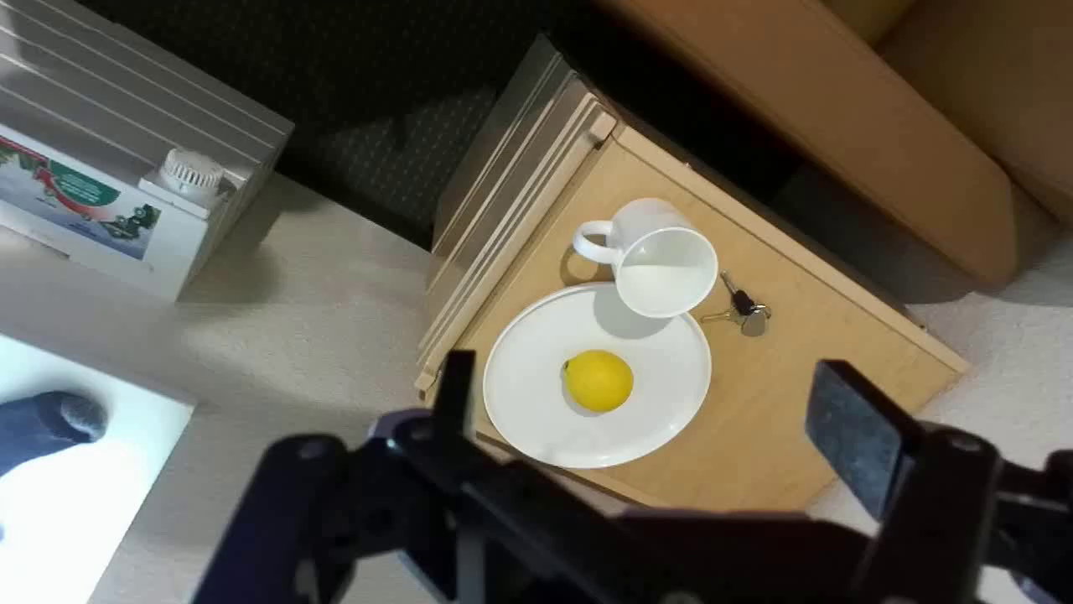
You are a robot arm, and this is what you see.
Q: right or left: where does the lemon located at 598,380 have to go to get to the nightstand located at 776,412?
A: right
Q: In the photo, does the nightstand located at 776,412 lie right or left of the white plate located at 537,416?
A: right
Q: Considering only width, is the lemon located at 598,380 narrow enough to pass between fingers opened to 20 centimetres? Answer yes or no.
A: Yes
